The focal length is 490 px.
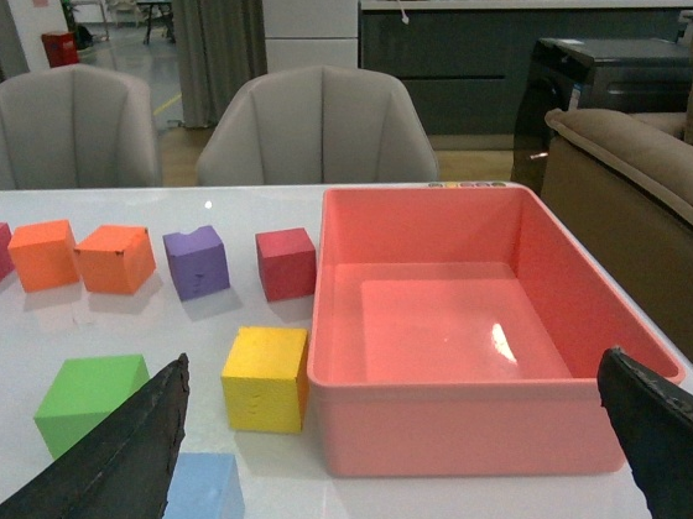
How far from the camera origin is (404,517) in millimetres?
347

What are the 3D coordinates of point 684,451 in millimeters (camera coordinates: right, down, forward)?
(53, 30, 79)

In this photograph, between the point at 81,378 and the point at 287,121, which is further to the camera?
the point at 287,121

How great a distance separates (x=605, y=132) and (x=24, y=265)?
1.504 meters

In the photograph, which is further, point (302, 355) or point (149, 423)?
point (302, 355)

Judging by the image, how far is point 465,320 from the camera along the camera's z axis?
0.538 metres

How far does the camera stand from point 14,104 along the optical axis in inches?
40.30

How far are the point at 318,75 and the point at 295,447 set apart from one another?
84.9 cm

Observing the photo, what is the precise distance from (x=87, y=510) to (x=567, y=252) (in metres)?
0.486

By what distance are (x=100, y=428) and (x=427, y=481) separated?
0.340 m

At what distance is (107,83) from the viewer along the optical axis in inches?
40.79

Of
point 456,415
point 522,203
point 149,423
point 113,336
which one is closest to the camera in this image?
point 149,423

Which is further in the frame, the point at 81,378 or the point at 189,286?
the point at 189,286

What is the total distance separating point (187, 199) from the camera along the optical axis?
829mm

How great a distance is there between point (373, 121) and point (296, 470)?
797 mm

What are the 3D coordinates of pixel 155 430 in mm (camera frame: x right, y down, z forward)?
(-33, 29, 84)

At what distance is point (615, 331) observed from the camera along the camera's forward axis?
39.4 centimetres

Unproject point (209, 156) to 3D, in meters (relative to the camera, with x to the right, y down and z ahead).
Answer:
(-0.270, -0.204, 0.961)

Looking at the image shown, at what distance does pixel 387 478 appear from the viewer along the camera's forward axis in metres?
0.373

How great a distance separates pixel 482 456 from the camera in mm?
355

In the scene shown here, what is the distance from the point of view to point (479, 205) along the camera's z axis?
60.0 cm

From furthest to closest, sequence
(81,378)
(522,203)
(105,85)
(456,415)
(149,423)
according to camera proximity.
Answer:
(105,85)
(522,203)
(81,378)
(456,415)
(149,423)

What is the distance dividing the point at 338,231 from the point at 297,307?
11.0 centimetres
